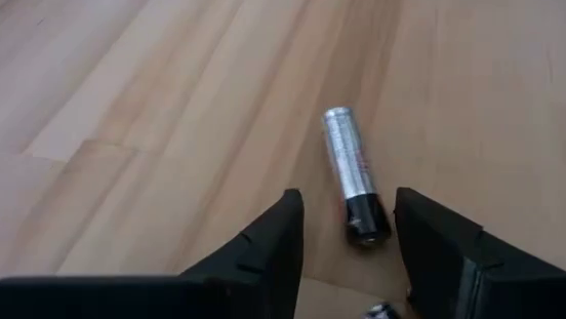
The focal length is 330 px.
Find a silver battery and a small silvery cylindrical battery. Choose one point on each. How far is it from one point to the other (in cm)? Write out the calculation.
Silver battery: at (342, 133), depth ≈ 12.3 cm
Small silvery cylindrical battery: at (367, 225), depth ≈ 10.5 cm
Difference across the image ≈ 3.0 cm
Depth difference = 12.3 - 10.5 = 1.8 cm
Straight-line distance = √(difference across the image² + depth difference²) = √(3.0² + 1.8²) = 3.5 cm
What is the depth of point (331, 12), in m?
0.17
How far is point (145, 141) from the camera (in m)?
0.14
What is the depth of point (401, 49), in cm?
15.6
